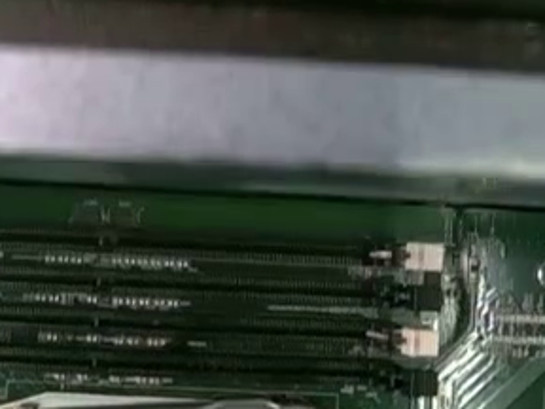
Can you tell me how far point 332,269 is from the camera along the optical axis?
19.5cm

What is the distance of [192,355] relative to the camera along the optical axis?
19.1cm

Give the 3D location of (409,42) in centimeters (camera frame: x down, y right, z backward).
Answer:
(-1.0, 0.8, -4.8)

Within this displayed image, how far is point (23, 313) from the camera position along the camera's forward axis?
18.7cm

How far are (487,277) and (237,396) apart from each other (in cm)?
7.3

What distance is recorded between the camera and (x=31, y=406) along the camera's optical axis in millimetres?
186

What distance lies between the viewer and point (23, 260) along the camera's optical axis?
7.39 inches

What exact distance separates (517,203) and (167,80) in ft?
0.562

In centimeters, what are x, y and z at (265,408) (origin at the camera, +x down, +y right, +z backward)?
(5.2, -0.2, -19.1)

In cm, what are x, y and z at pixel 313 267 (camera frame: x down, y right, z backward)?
(1.6, 1.0, -19.5)

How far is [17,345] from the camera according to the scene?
0.612ft

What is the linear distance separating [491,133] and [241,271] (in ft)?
0.486

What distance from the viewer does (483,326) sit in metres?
0.201

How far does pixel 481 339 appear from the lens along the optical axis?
201mm

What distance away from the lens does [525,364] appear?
0.202m

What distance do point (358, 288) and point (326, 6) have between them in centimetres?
15.2

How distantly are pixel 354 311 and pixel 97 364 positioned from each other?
6.7 cm
